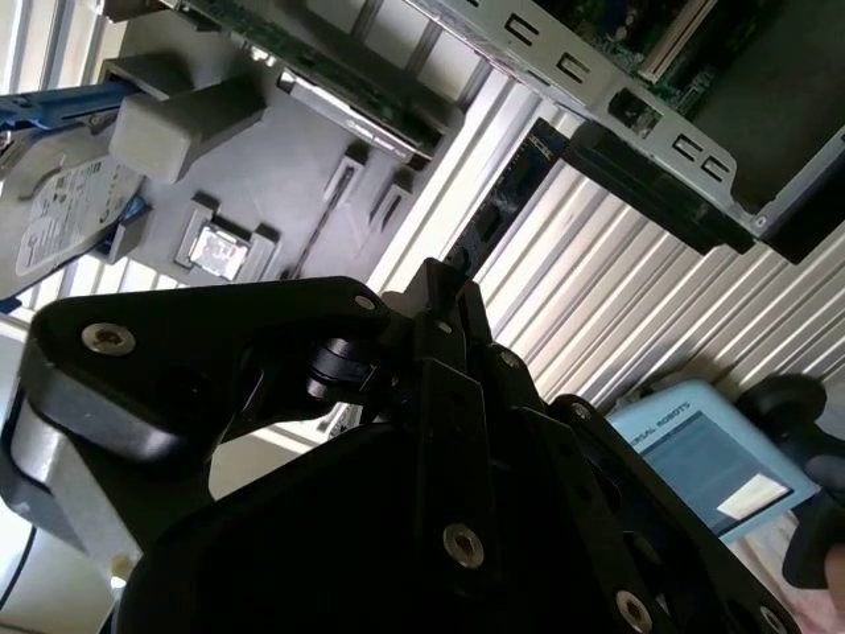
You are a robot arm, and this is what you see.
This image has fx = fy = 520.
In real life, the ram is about 4.4 cm long.
